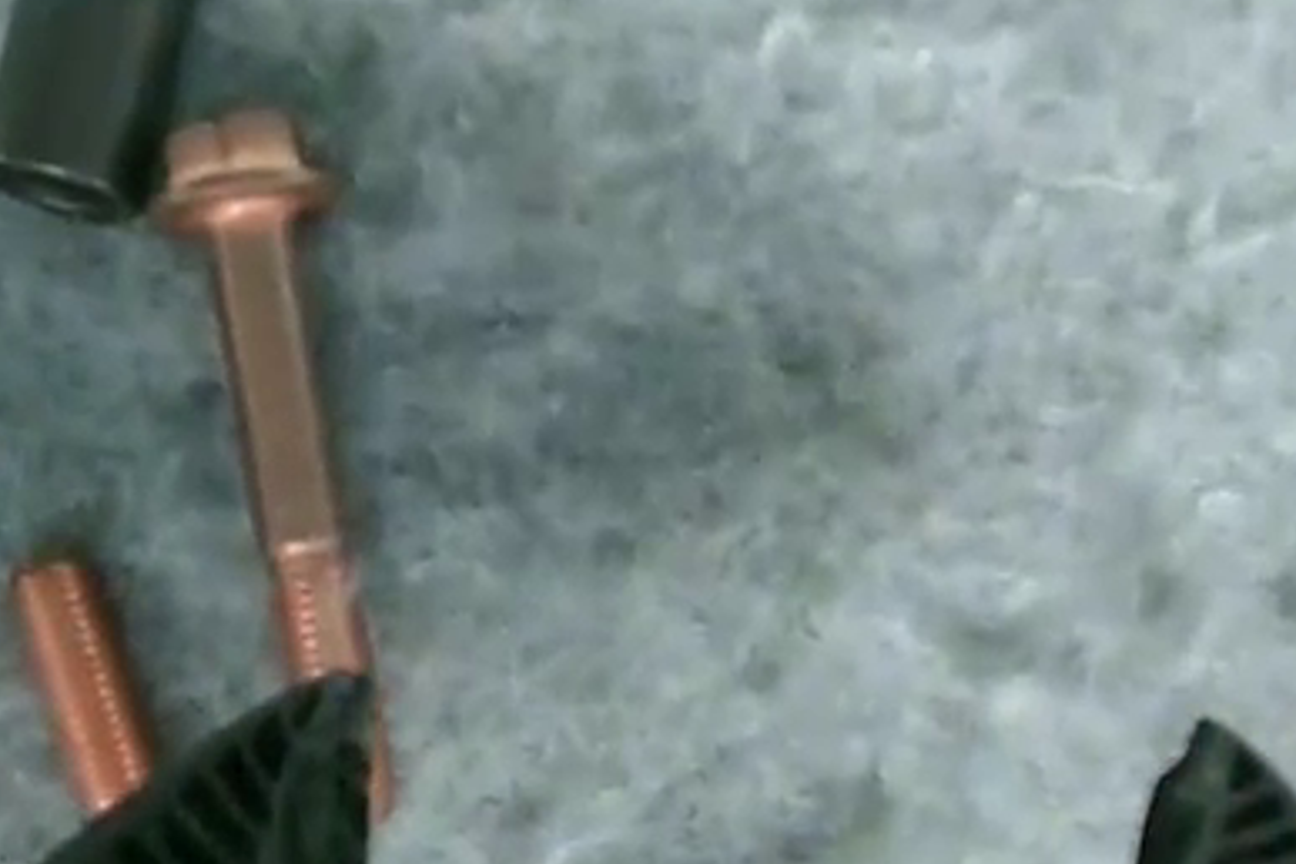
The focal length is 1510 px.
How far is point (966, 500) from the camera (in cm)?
16.4
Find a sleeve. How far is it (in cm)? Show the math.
Location: (98, 35)
Endpoints: (10, 18), (182, 61)
Size in the image = sqrt((182 - 10)**2 + (61 - 18)**2) = 177 px
Real size ~ 1.8 cm
Depth = focal length * real size / size in the image = 1510 * 1.8 / 177 = 15.4 cm
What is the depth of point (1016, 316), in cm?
16.7
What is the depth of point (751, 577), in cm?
16.2
